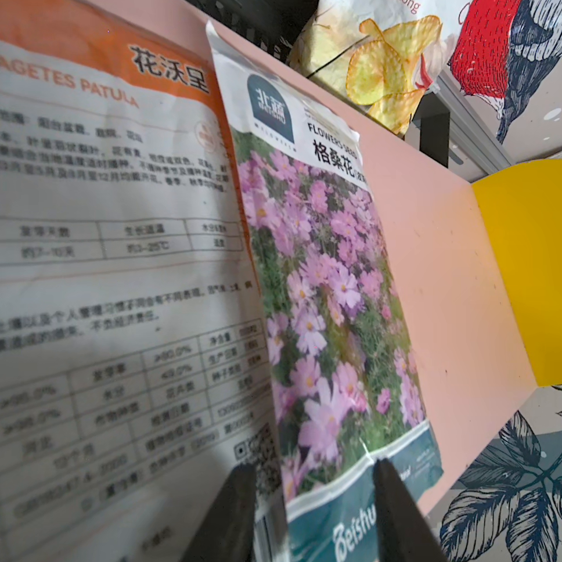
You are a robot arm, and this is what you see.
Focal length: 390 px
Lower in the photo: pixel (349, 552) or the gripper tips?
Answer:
In the photo, pixel (349, 552) appears lower than the gripper tips.
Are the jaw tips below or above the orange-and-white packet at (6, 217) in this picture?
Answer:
In the picture, the jaw tips are below the orange-and-white packet at (6, 217).
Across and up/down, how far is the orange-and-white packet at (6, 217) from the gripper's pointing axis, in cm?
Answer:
Move 6.2 cm left and 5.9 cm up.
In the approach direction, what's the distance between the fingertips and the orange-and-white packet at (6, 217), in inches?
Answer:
Close to 0.5 in.
